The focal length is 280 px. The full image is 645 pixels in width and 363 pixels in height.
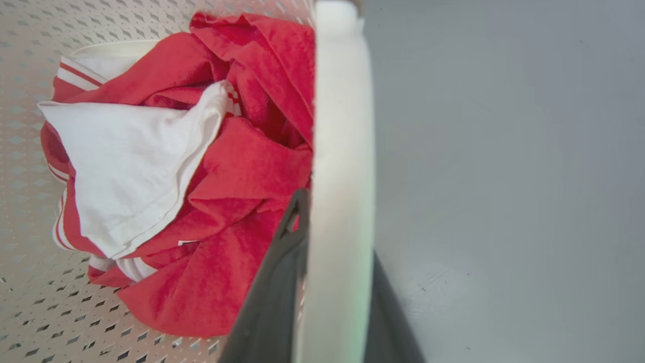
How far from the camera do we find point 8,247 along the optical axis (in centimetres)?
20.6

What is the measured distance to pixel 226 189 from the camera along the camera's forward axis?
0.163 metres

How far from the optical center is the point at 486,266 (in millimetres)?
207

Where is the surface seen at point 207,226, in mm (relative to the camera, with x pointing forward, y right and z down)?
(177, -75, 29)

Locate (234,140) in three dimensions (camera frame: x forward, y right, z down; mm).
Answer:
(163, -52, -24)

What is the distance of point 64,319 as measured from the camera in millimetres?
186

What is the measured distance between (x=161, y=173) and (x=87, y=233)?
0.216 feet

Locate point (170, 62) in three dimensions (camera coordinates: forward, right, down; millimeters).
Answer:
(195, -110, -86)

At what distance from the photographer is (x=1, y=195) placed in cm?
21.3

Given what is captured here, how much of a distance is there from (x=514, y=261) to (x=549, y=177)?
0.067 meters

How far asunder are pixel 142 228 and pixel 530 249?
0.274m

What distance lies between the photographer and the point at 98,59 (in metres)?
0.211

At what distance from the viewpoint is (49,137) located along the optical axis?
218mm

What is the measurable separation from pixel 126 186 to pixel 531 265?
0.296 metres

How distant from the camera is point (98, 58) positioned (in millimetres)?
211

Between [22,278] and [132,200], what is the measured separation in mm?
123

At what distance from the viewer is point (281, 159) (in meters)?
0.161

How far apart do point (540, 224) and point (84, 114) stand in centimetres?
34.3
